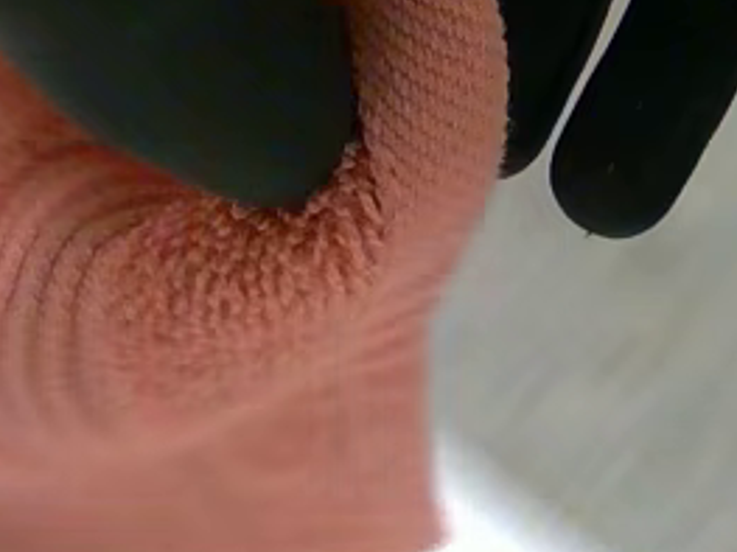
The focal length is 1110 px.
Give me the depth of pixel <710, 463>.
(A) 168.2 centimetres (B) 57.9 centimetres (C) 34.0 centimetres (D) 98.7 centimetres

B

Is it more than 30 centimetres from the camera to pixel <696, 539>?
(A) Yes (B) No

A

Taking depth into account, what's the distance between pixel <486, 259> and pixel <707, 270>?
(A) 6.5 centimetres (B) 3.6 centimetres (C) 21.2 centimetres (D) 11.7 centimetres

D

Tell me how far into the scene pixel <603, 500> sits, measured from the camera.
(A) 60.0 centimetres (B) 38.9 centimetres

A

